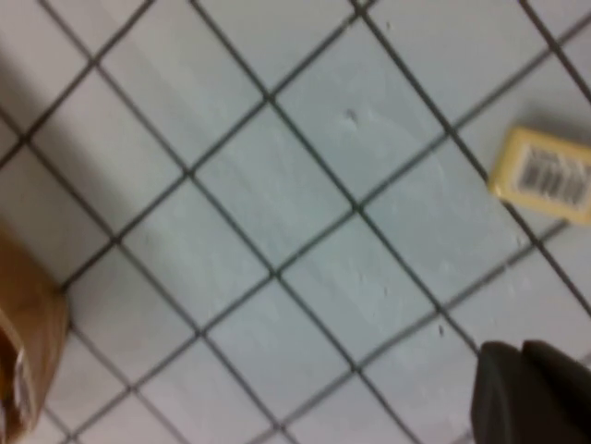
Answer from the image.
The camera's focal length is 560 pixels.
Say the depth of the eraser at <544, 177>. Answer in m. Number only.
0.200
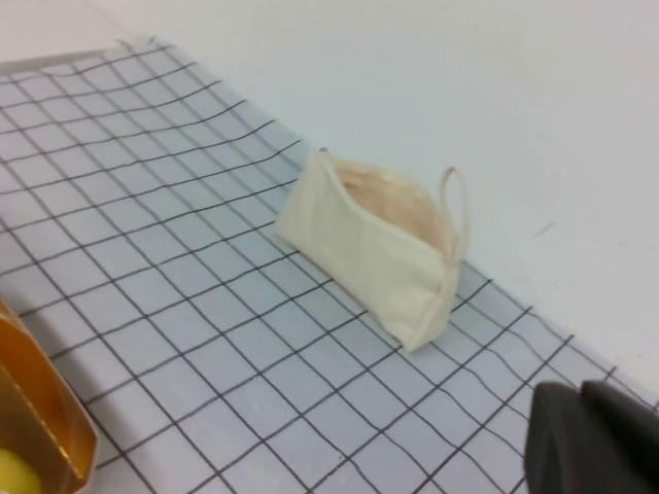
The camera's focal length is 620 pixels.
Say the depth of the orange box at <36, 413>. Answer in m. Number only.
0.372
